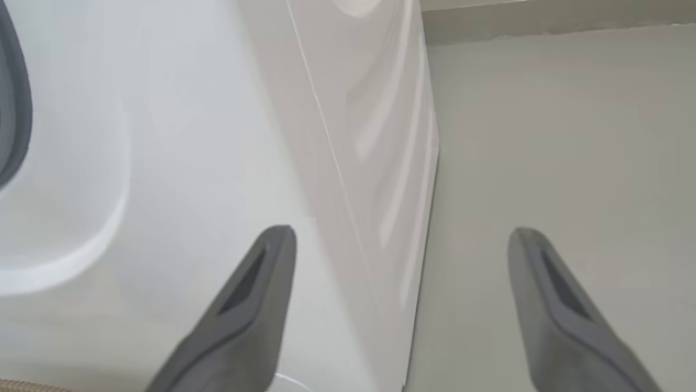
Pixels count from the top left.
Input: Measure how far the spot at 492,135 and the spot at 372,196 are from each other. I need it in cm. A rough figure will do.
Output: 41 cm
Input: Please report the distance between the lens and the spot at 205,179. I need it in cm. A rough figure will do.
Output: 28 cm
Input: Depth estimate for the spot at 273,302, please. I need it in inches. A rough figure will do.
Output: 3 in
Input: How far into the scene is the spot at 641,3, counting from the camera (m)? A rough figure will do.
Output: 0.83 m
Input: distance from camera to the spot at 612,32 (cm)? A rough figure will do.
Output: 85 cm
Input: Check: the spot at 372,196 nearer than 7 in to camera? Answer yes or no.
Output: No
